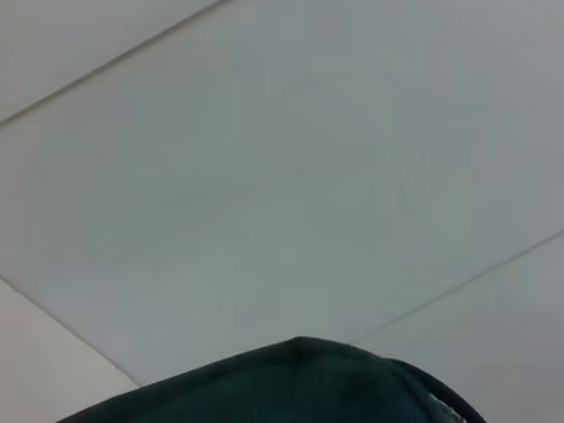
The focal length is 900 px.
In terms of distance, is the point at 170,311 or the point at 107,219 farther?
the point at 170,311

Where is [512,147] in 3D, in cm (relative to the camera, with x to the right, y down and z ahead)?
(14.9, -4.2, 58.8)

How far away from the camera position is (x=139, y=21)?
16.19 inches

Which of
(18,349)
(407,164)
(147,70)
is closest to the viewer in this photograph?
(147,70)

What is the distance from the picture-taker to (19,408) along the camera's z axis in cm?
45.9

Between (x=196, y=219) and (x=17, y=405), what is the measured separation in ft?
0.479

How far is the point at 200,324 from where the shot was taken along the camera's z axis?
61.7 cm

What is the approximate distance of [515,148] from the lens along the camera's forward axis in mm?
589

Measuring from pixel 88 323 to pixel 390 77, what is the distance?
244 millimetres

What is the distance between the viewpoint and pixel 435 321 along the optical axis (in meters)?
0.735

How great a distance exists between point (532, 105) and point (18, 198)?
0.310 metres

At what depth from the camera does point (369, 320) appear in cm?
69.4

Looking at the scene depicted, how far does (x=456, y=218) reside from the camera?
0.628 metres

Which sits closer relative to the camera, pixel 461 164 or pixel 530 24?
pixel 530 24

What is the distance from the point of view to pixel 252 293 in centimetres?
61.0

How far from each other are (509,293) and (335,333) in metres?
0.157

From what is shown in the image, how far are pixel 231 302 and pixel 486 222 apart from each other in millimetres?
191

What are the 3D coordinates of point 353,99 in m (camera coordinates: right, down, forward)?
(0.039, -0.062, 0.499)

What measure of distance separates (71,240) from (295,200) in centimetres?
13.5

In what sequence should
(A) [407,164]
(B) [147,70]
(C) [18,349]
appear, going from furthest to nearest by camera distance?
(A) [407,164] > (C) [18,349] > (B) [147,70]

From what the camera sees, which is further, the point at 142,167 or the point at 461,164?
the point at 461,164

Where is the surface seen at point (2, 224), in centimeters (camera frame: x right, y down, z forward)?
(-14.8, 0.7, 47.8)

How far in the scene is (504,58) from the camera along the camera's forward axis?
20.42 inches
